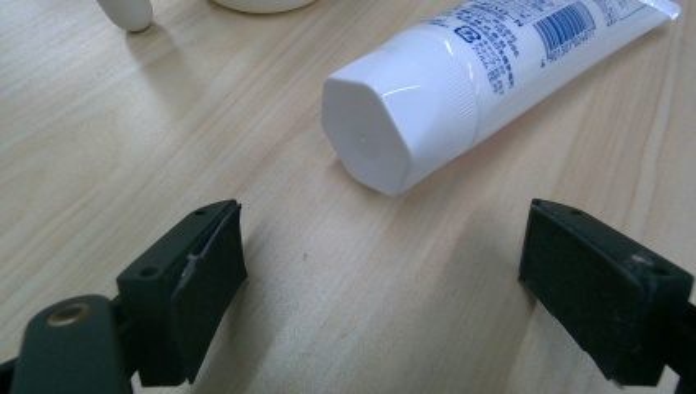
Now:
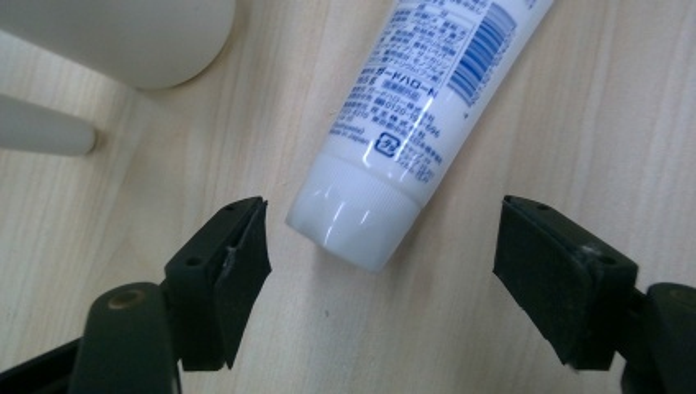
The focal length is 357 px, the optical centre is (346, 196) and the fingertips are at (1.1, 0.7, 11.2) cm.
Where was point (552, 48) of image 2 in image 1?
[613, 92]
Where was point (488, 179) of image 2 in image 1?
[538, 174]
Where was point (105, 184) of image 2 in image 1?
[125, 63]
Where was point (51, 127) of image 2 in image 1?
out of view
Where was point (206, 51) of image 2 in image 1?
out of view
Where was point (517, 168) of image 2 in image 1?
[571, 174]
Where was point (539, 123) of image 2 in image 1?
[597, 143]
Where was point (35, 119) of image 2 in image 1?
out of view
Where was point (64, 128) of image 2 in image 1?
out of view
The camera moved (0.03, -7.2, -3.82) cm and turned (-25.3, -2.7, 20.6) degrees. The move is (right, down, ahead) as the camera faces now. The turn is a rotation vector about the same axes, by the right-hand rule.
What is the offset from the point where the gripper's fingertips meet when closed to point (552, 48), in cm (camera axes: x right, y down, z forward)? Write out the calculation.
Same point in image 1: (613, 92)
Lens distortion: small
Without the rotation = (613, 92) rotated by (25.3, 2.7, -20.6) degrees = (637, -277)
Disparity in y = -277 - 48 = -325 px
Pixels from centre = -277 - 196 = -473 px
Depth = (focal length * move down - pixels from centre * move ahead) / disparity = (357 * (-7.2) - (-473) * (-3.82)) / (-325) = (-2570.4 - 1806.86) / (-325) = -4377.26 / (-325) = 13.5 cm
Right of the camera ~ 7.9 cm
Down from the camera ~ -5.7 cm
Offset = (right, down, depth) - fingertips = (7.9, -5.7, 13.5) - (1.1, 0.7, 11.2) = (6.8, -6.4, 2.3) cm
Between the fingers? no
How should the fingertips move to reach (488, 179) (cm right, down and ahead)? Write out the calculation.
Same point in image 1: (538, 174)
Lens distortion: small
Without the rotation = (538, 174) rotated by (25.3, 2.7, -20.6) degrees = (543, -92)
Disparity in y = -92 - 179 = -271 px
Pixels from centre = -92 - 196 = -288 px
Depth = (focal length * move down - pixels from centre * move ahead) / disparity = (357 * (-7.2) - (-288) * (-3.82)) / (-271) = (-2570.4 - 1100.16) / (-271) = -3670.56 / (-271) = 13.5 cm
Right of the camera = (x - centre x) * depth / focal length = (488 - 346) * 13.5 / 357 = 5.4 cm
Down from the camera = (y - centre y) * depth / focal length = (179 - 196) * 13.5 / 357 = -0.6 cm
Offset = (right, down, depth) - fingertips = (5.4, -0.6, 13.5) - (1.1, 0.7, 11.2) = (4.3, -1.3, 2.3) cm
Between the fingers? no
